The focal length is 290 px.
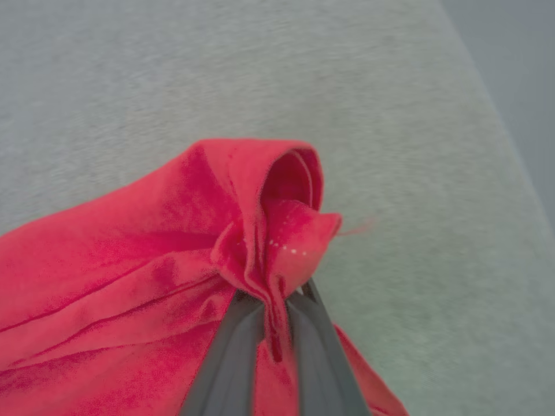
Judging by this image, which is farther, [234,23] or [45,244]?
[234,23]

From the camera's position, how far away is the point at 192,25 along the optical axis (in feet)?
0.593

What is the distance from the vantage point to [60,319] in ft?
0.421

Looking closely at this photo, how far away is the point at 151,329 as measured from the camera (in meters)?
0.129

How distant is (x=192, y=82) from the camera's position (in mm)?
171

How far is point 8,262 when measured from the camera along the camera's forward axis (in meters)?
0.131

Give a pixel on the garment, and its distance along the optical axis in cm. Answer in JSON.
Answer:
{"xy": [76, 277], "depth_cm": 13.4}

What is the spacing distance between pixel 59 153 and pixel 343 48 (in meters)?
0.182

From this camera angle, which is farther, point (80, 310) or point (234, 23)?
point (234, 23)

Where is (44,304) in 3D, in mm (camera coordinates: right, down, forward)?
(-114, 47, 133)

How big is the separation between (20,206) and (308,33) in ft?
0.663

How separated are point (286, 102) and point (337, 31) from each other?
56 mm

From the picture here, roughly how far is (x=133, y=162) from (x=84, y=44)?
9.6 centimetres

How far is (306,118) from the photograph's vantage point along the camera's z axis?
163 mm

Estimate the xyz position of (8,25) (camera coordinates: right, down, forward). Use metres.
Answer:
(-0.197, -0.134, 0.192)

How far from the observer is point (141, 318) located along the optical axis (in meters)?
0.130

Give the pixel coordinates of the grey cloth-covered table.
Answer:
[395,115]

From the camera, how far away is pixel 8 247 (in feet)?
0.429

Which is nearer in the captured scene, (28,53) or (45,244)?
(45,244)
